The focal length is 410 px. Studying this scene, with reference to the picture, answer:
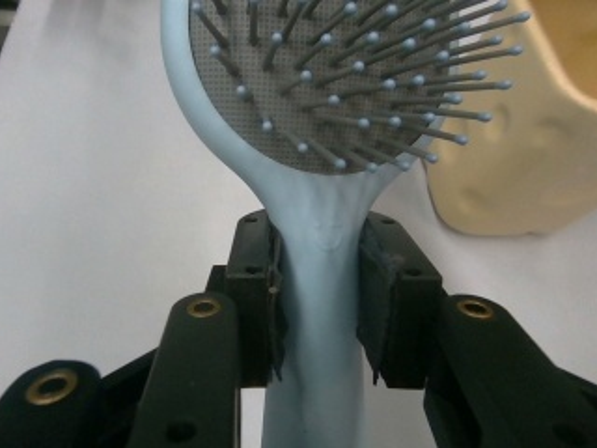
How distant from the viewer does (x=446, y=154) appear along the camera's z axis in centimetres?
23.3

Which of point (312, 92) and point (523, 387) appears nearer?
point (523, 387)

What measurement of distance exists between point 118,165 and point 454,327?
227 mm

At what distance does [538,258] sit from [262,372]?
232 millimetres

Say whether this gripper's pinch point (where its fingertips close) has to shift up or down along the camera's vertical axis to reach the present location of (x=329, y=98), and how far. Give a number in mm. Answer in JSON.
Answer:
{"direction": "up", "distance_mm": 31}

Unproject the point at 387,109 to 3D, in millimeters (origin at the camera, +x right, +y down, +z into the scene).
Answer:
(17, -22, 80)

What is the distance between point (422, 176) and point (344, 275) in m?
0.201

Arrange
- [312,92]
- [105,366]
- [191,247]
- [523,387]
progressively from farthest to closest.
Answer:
[191,247] > [105,366] > [312,92] > [523,387]

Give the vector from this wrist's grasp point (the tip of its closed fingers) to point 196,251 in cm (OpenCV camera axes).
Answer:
(-5.9, 0.9, 11.1)

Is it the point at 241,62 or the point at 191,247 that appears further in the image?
the point at 191,247

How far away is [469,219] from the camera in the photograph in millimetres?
233

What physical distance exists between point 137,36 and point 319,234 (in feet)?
0.932

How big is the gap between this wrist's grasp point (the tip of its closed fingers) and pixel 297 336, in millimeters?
31

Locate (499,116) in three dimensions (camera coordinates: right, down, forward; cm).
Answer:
(9.1, -4.9, 18.8)

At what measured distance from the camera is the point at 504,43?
0.606ft

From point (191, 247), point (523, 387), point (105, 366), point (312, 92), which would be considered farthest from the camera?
point (191, 247)

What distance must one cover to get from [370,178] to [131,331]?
0.539ft

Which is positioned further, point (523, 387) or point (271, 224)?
point (271, 224)

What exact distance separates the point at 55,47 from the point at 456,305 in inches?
12.64

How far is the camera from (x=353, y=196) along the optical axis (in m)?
0.082

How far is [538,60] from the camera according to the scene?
0.166 meters

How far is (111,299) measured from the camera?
0.204 m

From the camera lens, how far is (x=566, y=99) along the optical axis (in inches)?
6.19

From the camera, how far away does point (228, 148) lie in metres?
0.079

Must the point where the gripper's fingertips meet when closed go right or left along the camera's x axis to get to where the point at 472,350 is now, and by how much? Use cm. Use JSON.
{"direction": "right", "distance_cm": 2.4}

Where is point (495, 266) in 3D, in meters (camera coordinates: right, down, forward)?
(0.116, 0.025, 0.246)

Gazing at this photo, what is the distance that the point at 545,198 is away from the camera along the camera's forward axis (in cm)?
20.7
